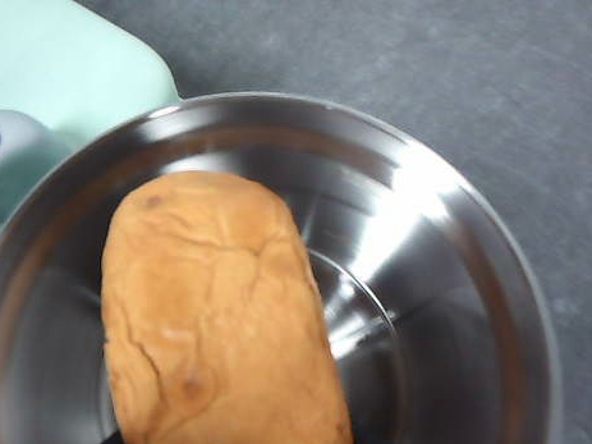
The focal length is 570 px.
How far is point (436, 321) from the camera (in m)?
0.168
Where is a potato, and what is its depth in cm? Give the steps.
Position in the image: (224, 370)
Edge pixels: (111, 394), (329, 350)
Span in the image = √((329 − 111)² + (394 − 350)²) = 222 px
Actual span ≈ 4.3 cm
Distance from the camera = focal length × actual span / span in the image = 570 × 4.3 / 222 = 11.0 cm
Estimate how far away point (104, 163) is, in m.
0.163
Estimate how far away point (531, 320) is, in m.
0.144
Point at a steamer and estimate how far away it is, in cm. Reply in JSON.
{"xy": [459, 370], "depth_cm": 16.2}
